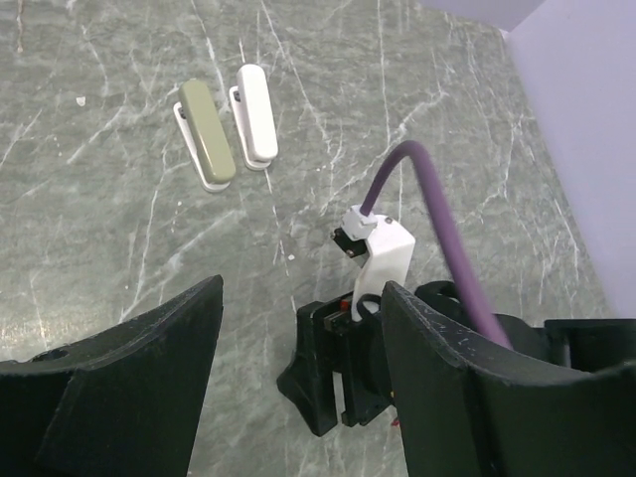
Give the depth of point (521,125) relative to the camera. I need it in cm.
Answer: 73.0 cm.
Give me the range from the camera to point (290,331). I need it in cm.
Answer: 39.8 cm.
Work out how far point (27,39) is from the camera's viewpoint. I need it in cm.
Answer: 36.8 cm.
Which is closer to where the photo was taken from, point (63,218) or point (585,69)?
Answer: Point (63,218).
